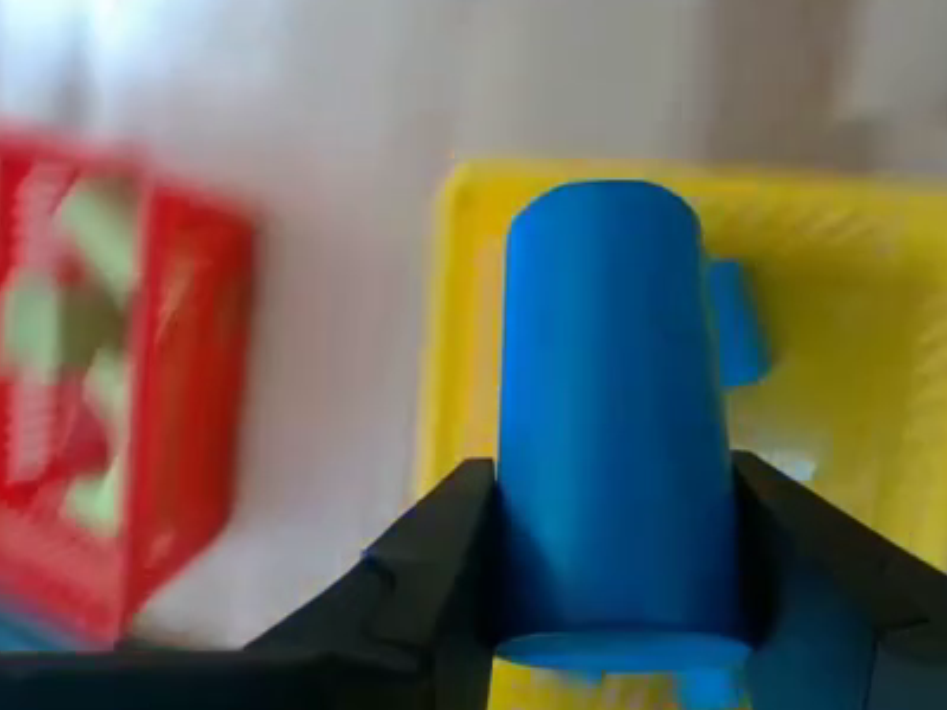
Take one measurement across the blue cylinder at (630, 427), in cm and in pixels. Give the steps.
Actual size ≈ 2.8 cm
Opposite edges: (497, 429), (722, 426)
Size in pixels = √((722 - 497)² + (429 - 426)²) = 225 px
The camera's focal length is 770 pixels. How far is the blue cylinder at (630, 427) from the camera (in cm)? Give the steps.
Distance = focal length · actual size / size in pixels = 770 · 2.8 / 225 = 9.6 cm
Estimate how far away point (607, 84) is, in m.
0.211
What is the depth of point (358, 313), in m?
0.253
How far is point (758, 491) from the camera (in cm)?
9.1
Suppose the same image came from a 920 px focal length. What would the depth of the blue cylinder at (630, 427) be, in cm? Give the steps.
Distance = focal length · actual size / size in pixels = 920 · 2.8 / 225 = 11.4 cm
